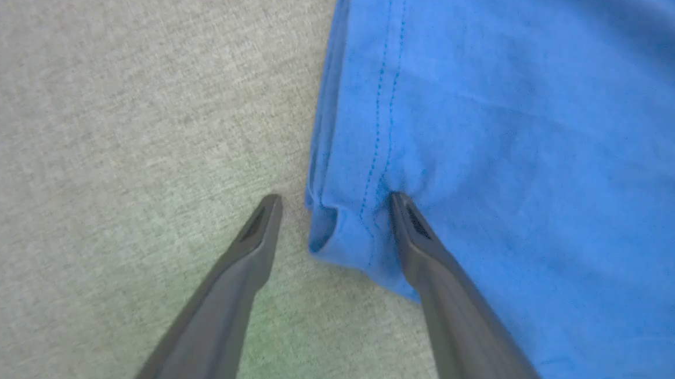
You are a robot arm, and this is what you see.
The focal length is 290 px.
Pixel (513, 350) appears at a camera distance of 58 millimetres.
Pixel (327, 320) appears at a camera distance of 98 millimetres.
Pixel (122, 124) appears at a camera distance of 90 millimetres.
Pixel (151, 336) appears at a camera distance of 97 millimetres.
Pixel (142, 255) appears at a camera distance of 94 millimetres.
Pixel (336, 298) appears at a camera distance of 98 millimetres.
